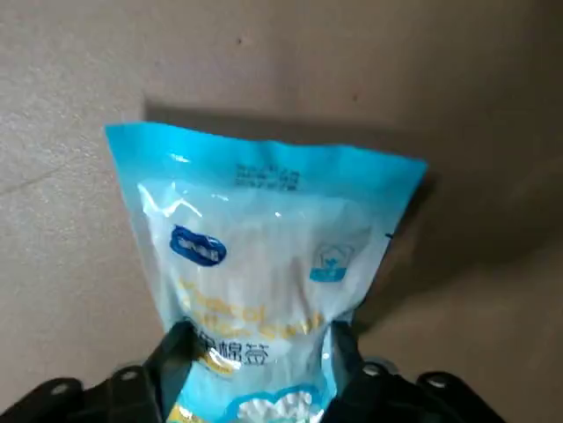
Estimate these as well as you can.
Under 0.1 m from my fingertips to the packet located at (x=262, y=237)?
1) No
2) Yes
2)
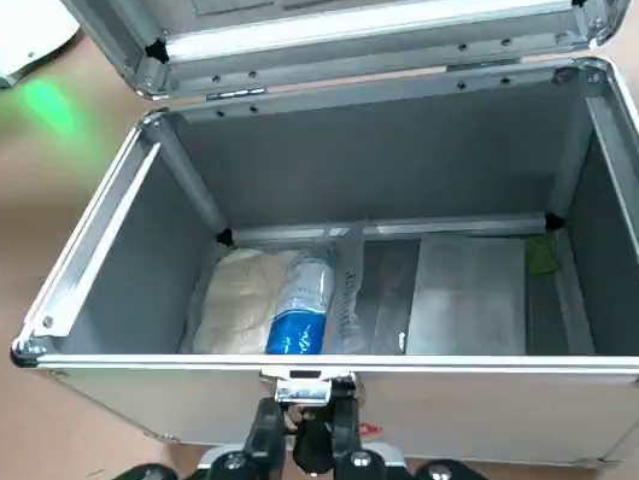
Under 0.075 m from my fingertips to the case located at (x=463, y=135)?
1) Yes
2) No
2)
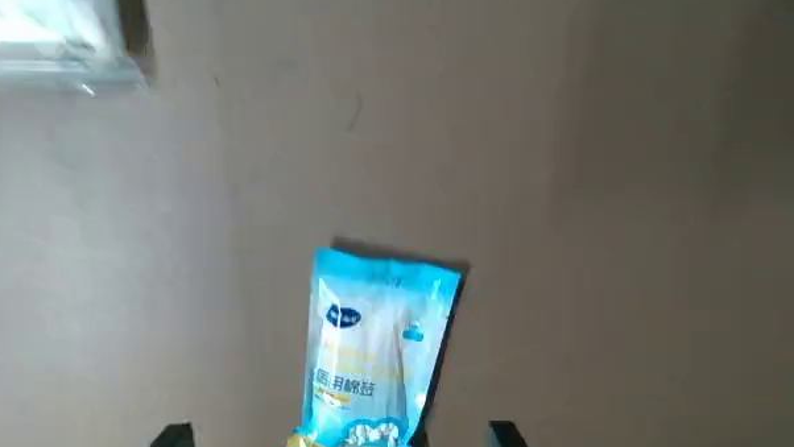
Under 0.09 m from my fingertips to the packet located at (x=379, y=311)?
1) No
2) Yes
1)
